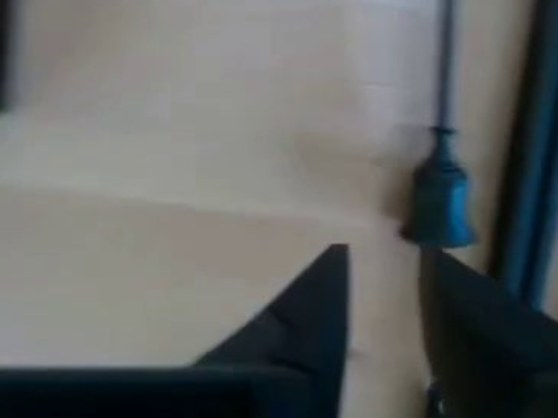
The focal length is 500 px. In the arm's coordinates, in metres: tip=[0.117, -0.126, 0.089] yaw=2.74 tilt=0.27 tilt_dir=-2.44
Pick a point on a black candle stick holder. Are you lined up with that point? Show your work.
Black candle stick holder: pixel (440, 201)
Spot straight below the gripper: (336, 196)
Offset right in the picture ~ 0.039 m
Offset up in the picture ~ 0.000 m
Picture right, in the arm's axes = (cos(yaw), sin(yaw)) = (cos(2.74), sin(2.74)) = (-0.920, 0.391)
Picture up, in the arm's axes = (-sin(yaw), cos(yaw)) = (-0.391, -0.920)
Move = offset right * picture right + offset up * picture up = 0.039 * (-0.920, 0.391) + 0.000 * (-0.391, -0.920) = (-0.036, 0.015) m
New position = tip + move = (0.117, -0.126) + (-0.036, 0.015) = (0.081, -0.111) m
Distance to move = sqrt((-0.036)**2 + 0.015**2) = 0.039 m
Lined up (within 0.02 m)? 0.039 >= 0.02, so no
